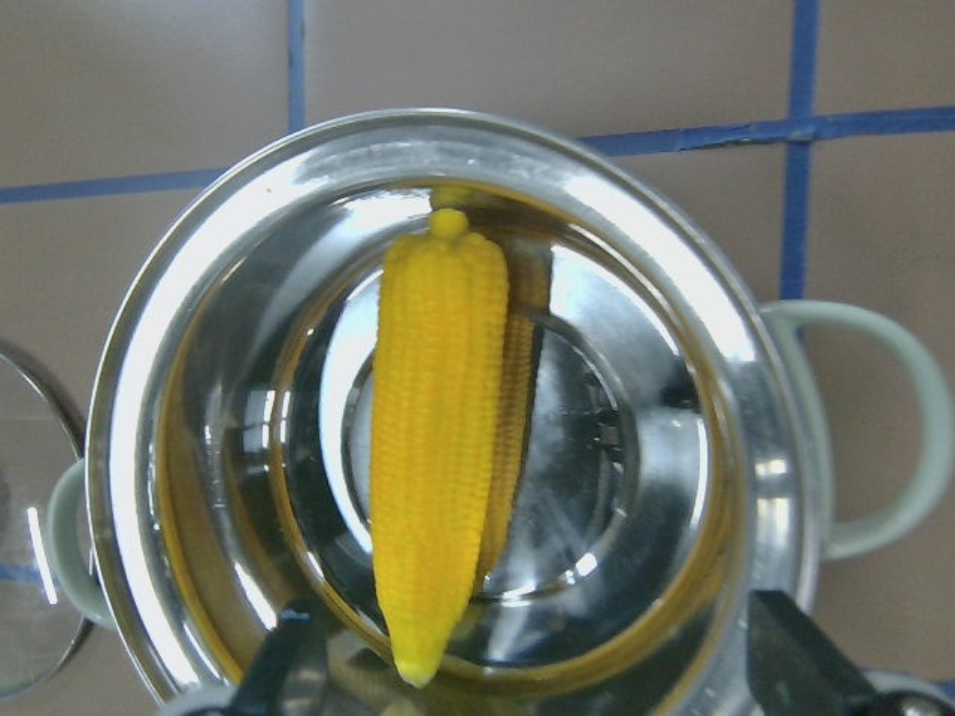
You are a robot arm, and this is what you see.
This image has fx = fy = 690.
Q1. Along the viewing direction, how far away is the corn at (442, 306) (cm)?
A1. 25.0

Q2. The corn at (442, 306), length end to end (cm)?
A2. 18.7

Q3. What's the corn at (442, 306)'s width (cm)?
A3. 4.8

